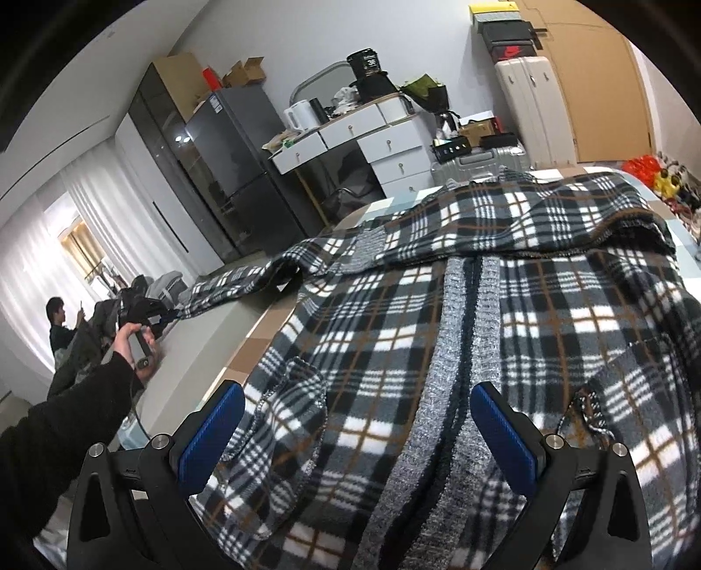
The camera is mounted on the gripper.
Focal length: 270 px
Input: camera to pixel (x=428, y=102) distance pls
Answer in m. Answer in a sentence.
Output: The camera is 1.110m from pixel (x=428, y=102).
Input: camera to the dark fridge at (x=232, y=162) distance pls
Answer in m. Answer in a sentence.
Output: The camera is 1.626m from the dark fridge at (x=232, y=162).
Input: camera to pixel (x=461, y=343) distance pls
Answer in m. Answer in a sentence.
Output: The camera is 0.215m from pixel (x=461, y=343).
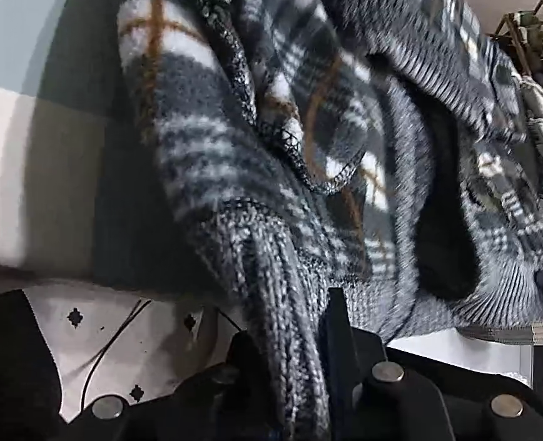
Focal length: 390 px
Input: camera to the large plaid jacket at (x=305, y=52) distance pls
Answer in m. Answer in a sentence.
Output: The camera is 0.162m from the large plaid jacket at (x=305, y=52).
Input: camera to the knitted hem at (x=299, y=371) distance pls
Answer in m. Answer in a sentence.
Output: The camera is 0.084m from the knitted hem at (x=299, y=371).
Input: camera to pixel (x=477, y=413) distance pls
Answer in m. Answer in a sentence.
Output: The camera is 0.069m from pixel (x=477, y=413).
